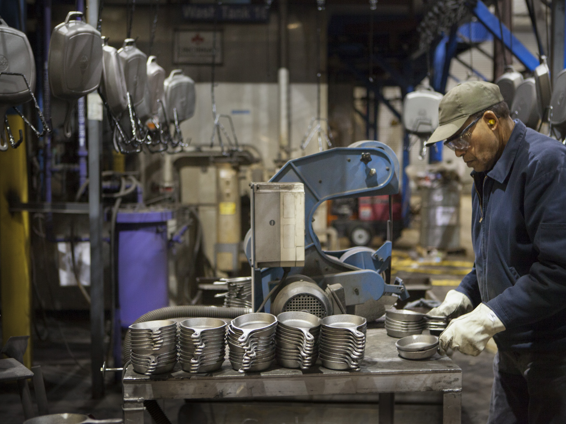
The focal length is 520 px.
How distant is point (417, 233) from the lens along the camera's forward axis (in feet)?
39.3

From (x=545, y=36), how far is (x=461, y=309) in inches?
158

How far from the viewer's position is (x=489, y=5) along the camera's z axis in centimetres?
695

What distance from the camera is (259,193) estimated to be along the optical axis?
210cm

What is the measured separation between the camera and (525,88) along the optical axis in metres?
4.16

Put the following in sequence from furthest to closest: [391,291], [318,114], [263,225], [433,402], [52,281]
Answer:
[318,114] → [52,281] → [433,402] → [391,291] → [263,225]

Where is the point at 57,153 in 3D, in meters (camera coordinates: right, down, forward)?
(-2.49, -0.65, 5.83)

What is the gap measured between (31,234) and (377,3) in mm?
6437

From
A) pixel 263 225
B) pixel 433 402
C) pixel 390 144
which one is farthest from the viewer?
pixel 390 144

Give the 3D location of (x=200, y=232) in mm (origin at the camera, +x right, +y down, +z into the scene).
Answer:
(-881, 225, 5617)

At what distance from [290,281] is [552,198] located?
43.5 inches

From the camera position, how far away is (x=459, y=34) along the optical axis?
27.7ft

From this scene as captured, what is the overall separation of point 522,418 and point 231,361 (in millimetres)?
1150

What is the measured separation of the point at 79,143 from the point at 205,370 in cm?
430

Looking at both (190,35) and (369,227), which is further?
(369,227)

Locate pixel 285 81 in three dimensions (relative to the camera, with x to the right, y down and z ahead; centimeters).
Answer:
(4, -180, 719)

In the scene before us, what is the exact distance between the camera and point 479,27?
34.1 ft

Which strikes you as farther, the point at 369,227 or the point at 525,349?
the point at 369,227

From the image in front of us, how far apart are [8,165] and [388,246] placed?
2759 millimetres

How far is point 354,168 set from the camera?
243cm

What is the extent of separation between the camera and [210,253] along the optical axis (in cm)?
681

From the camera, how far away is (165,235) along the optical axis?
184 inches

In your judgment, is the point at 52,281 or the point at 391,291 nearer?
the point at 391,291
